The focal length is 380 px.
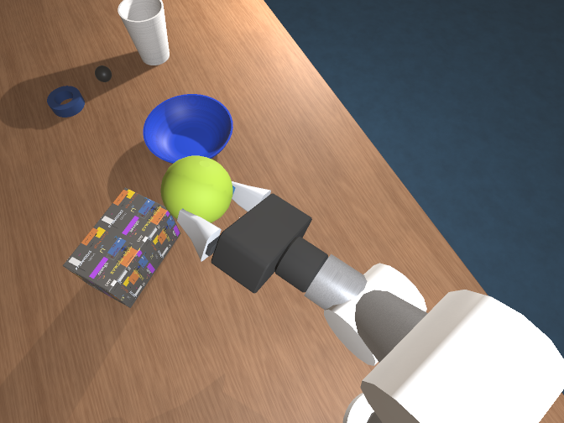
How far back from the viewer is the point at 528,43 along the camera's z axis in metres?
1.959

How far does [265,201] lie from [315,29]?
5.814 ft

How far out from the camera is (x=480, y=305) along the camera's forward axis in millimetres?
209

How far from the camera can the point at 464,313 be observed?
0.210 m

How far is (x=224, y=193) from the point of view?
433mm

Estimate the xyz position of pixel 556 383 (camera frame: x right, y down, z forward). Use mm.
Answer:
(134, 85, 194)

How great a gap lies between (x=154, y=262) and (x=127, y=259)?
64 mm

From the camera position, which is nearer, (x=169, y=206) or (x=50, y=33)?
(x=169, y=206)

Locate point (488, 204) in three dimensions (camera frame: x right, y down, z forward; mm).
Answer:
(796, -27, 1514)

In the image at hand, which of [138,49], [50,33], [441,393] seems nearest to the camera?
[441,393]

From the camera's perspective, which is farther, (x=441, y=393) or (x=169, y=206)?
(x=169, y=206)

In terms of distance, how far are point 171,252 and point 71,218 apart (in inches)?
6.49

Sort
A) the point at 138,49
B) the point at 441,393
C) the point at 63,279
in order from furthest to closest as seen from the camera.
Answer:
1. the point at 138,49
2. the point at 63,279
3. the point at 441,393

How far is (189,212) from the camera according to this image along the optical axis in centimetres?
41.0

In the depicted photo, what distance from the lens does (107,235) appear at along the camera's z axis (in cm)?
46.8

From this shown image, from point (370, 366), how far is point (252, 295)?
0.174m

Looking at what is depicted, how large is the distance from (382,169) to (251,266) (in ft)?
1.091

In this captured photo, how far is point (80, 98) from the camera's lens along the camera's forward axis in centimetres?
65.2

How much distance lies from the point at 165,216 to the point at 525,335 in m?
0.404

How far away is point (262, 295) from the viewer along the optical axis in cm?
52.2

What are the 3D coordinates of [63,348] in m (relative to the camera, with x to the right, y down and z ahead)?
(-0.279, 0.175, 0.479)

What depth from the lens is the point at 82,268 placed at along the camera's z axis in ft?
1.466
